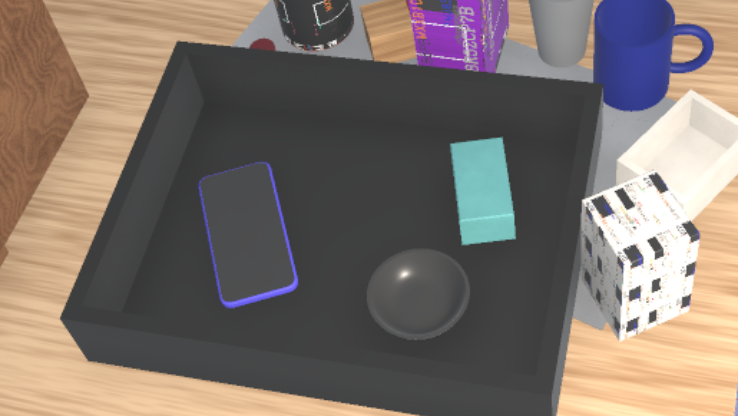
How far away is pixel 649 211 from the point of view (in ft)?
3.15

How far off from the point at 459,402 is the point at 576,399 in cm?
10.1

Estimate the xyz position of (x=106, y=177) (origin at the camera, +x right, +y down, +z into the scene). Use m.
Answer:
(-0.250, -0.029, 1.202)

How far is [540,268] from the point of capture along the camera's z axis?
3.540 feet

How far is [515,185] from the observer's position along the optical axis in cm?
113.0

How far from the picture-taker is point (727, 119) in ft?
3.58

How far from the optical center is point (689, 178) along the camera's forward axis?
1110 millimetres

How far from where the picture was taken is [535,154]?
1.15m

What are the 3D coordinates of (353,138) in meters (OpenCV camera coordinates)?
(-0.015, -0.065, 1.184)

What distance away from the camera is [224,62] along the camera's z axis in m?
1.17

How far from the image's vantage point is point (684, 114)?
1.12 m

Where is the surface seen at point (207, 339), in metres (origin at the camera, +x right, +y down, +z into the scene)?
(-0.128, 0.103, 1.000)

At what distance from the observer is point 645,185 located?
0.97 m
